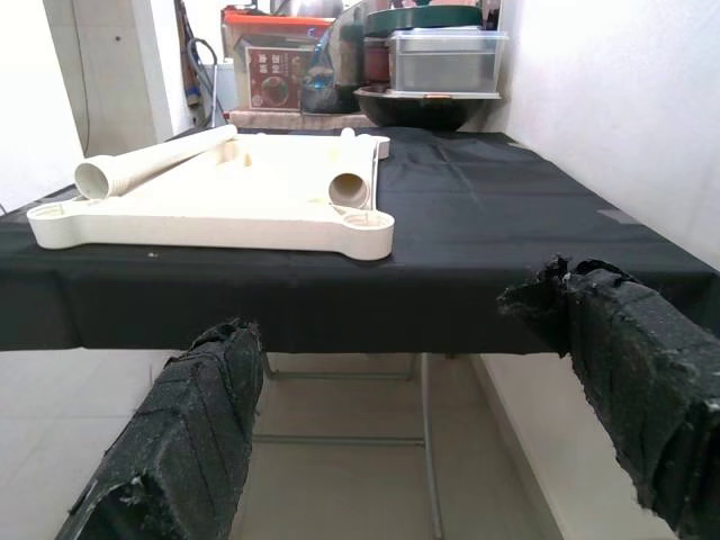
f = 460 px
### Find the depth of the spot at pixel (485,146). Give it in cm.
101.5 cm, roughly.

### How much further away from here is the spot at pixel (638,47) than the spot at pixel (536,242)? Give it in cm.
The gap is 13.7 cm.

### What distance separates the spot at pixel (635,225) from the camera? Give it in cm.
The camera is 56.8 cm from the spot at pixel (635,225).

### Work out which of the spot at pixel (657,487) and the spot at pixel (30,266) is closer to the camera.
It looks like the spot at pixel (657,487) is nearer.

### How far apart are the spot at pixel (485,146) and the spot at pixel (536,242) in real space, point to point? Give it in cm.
My estimate is 56.2 cm.

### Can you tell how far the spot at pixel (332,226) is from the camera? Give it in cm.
It's 45.9 cm away.

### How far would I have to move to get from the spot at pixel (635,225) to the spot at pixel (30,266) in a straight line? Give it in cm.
It comes to 67.7 cm.

